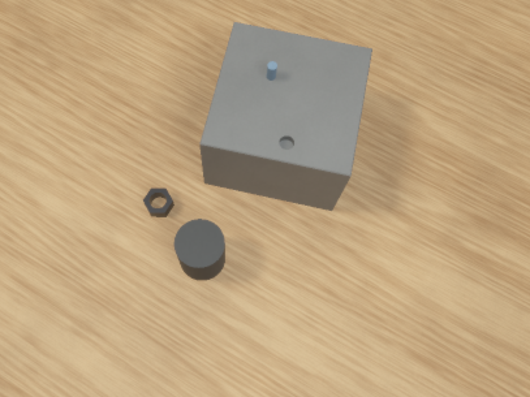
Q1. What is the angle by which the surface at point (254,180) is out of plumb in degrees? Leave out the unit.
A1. 0

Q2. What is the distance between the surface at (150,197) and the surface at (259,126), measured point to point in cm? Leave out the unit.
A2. 7

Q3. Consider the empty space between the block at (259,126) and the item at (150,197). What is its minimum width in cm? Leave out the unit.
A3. 2

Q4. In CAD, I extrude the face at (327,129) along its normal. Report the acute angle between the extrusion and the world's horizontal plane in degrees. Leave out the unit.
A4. 90

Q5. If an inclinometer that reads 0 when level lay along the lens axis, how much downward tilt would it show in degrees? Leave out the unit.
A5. 69

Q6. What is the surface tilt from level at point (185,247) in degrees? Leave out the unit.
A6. 0

